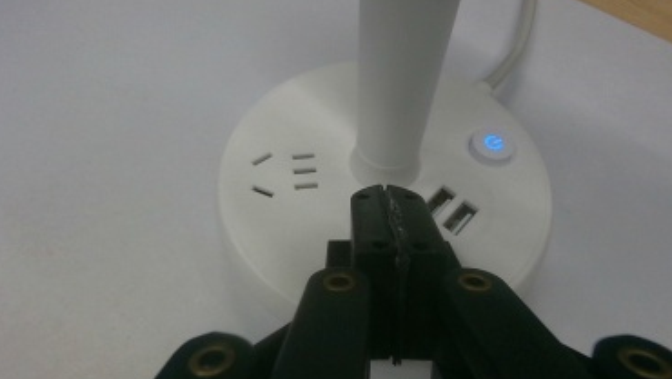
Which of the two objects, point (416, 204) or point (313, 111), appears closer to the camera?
point (416, 204)

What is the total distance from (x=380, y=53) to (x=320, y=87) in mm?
86

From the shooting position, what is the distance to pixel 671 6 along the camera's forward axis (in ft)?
0.942

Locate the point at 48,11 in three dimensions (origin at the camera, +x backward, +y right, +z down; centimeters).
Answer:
(-23.6, -16.9, -10.4)

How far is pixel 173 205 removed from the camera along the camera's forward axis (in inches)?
6.40

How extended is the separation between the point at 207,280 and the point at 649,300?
6.41 inches

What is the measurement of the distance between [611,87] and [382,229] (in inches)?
7.59

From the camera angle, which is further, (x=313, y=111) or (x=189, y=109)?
(x=189, y=109)

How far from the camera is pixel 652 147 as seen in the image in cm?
18.3

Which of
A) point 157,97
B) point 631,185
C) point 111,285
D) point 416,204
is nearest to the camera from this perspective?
point 416,204

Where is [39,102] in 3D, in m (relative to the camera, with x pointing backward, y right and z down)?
(-0.195, -0.144, -0.042)

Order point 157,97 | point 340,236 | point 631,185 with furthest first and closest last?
point 157,97
point 631,185
point 340,236

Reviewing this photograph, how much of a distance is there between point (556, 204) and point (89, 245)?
189mm

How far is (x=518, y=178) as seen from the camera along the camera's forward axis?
134 mm

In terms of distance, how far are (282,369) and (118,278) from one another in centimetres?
11.7

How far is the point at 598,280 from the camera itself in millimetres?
145

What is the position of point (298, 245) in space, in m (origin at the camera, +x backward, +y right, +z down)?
(-0.121, -0.011, 0.017)

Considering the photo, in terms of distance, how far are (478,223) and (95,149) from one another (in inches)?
6.50

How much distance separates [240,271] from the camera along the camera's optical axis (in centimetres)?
12.3

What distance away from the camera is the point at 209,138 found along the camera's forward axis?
18.3 cm

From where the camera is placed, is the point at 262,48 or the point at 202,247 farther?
the point at 262,48

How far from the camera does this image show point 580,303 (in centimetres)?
14.0

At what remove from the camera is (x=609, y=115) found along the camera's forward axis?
195 mm
